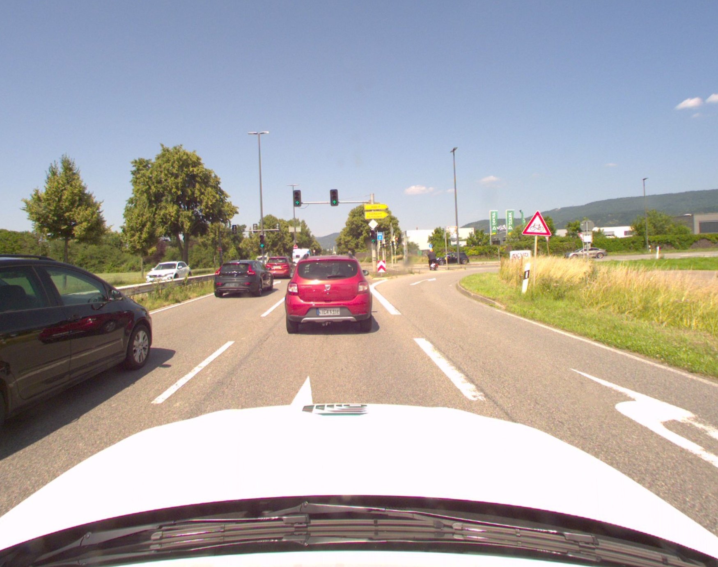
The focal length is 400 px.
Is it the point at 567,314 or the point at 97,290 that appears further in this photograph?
the point at 567,314

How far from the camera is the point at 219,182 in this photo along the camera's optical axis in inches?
2070

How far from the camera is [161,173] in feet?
153

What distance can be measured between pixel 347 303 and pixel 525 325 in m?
3.85

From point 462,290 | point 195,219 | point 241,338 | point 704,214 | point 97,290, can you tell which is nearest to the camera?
point 97,290

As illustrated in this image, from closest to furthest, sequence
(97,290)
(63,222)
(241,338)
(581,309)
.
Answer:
(97,290) → (241,338) → (581,309) → (63,222)

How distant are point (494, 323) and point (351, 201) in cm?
2629

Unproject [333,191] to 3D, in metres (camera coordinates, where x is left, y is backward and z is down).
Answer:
(2.30, -33.10, -7.67)

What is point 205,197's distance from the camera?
160 ft

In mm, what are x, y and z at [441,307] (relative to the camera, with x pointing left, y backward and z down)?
(-2249, -11447, 631)

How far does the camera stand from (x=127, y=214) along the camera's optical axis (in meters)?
46.5

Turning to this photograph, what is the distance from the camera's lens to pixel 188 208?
5200cm

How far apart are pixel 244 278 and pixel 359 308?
317 inches

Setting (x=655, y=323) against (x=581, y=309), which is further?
(x=581, y=309)

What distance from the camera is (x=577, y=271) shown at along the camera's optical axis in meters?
15.3

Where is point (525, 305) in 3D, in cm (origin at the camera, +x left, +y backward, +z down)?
(-442, -1121, 54)

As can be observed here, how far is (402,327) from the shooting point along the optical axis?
8.38m

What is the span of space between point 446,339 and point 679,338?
3702mm

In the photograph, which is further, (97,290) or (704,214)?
(704,214)

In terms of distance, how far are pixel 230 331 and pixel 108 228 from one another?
93.3 ft

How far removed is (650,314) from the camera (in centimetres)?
921

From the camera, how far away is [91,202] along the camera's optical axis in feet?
98.2

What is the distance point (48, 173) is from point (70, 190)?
6.82 feet
